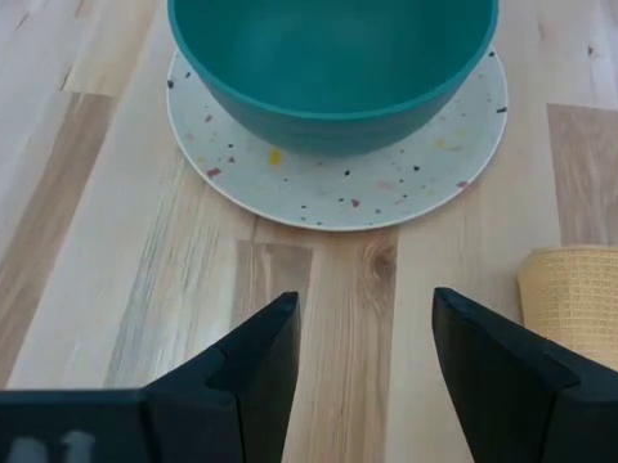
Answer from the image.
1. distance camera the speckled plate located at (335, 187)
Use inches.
9.0
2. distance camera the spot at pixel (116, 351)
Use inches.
7.8
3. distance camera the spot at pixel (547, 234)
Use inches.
8.5
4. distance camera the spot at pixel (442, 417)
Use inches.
7.2
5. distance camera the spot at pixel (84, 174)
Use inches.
9.4
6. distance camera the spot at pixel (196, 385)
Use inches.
2.4
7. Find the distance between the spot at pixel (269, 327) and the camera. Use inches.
3.2
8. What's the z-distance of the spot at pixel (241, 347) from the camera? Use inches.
2.9
